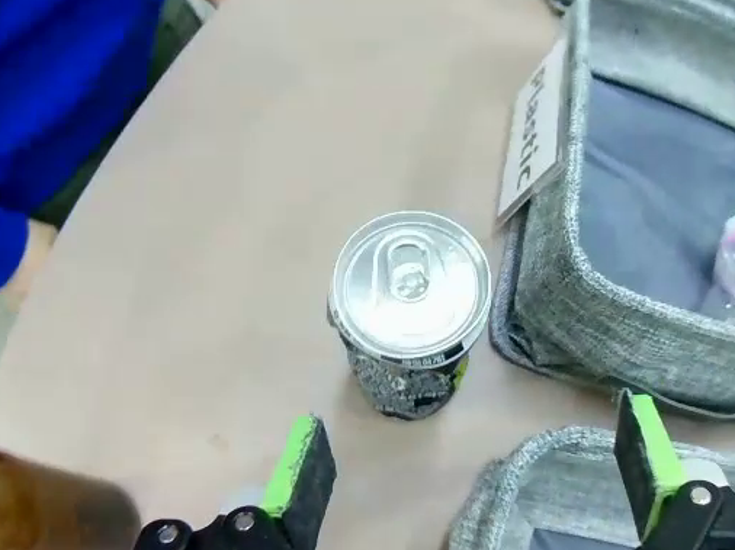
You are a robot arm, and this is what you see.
How far is it from the black can @ [408, 308] over to the spot at [719, 537]? Answer: Around 12 centimetres, point to point.
When you look at this picture and think about how far things are from the camera, which would you say is nearer, the black can @ [408, 308] or the spot at [567, 73]? Answer: The black can @ [408, 308], I think.
What is the depth value of the spot at [401, 318]? Answer: That's 17 centimetres.
Tell me the distance from the viewpoint to the spot at [321, 132]. Answer: 38 centimetres from the camera.
